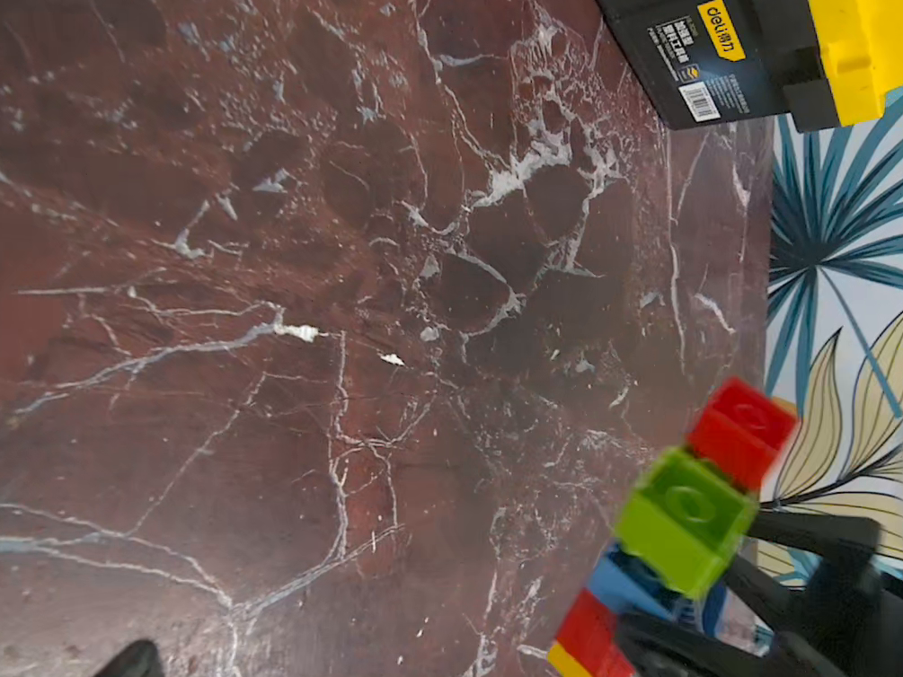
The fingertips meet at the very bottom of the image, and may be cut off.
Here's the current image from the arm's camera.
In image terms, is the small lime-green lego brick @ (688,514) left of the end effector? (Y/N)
N.

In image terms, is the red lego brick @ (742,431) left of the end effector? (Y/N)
N.

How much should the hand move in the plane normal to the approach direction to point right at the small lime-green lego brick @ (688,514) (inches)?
To line the gripper up with the small lime-green lego brick @ (688,514) in its own frame, it should move 3.0 inches to the right and 2.3 inches down.

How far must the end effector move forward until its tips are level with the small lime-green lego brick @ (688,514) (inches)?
About 3.6 inches along the axis.

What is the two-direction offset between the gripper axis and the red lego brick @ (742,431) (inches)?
The sideways and vertical offset from the gripper's axis to the red lego brick @ (742,431) is 4.3 inches to the right and 2.2 inches down.

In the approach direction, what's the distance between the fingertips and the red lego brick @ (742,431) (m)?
The red lego brick @ (742,431) is 0.133 meters ahead.

